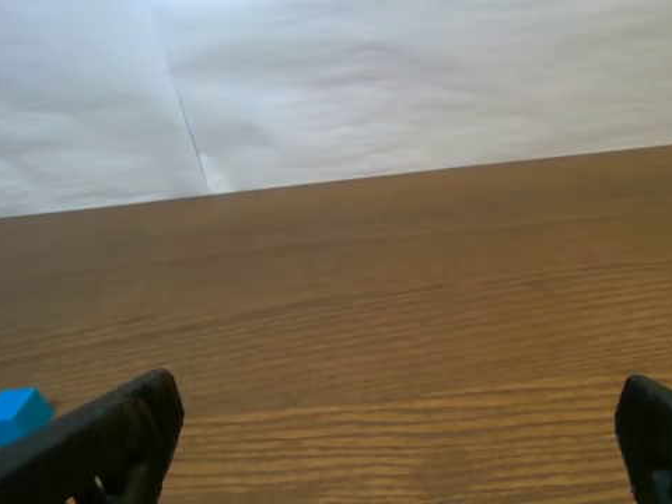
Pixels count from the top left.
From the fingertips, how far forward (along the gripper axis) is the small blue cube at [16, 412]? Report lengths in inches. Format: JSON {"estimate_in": 5.4}
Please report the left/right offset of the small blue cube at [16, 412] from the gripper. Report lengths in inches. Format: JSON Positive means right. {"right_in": -9.9}
